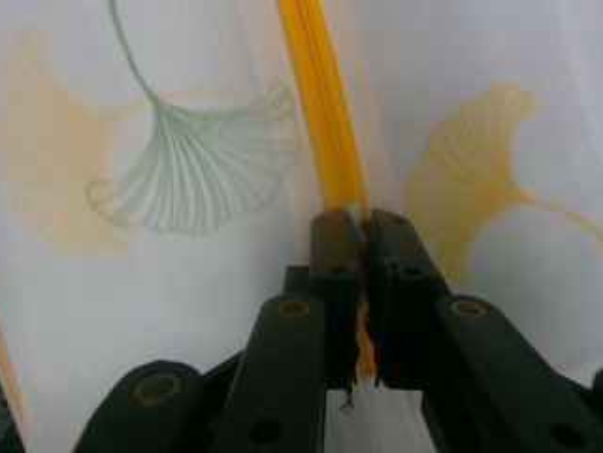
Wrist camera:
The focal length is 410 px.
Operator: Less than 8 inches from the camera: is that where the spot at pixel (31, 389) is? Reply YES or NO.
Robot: YES
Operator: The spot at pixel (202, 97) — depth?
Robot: 4.9 inches
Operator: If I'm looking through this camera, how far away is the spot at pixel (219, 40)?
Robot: 4.7 inches
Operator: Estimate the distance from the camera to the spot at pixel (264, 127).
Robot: 4.2 inches
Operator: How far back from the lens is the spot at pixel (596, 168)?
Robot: 4.8 inches
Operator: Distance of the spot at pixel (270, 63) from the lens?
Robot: 4.0 inches
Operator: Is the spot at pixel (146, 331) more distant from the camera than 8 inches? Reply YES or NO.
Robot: NO
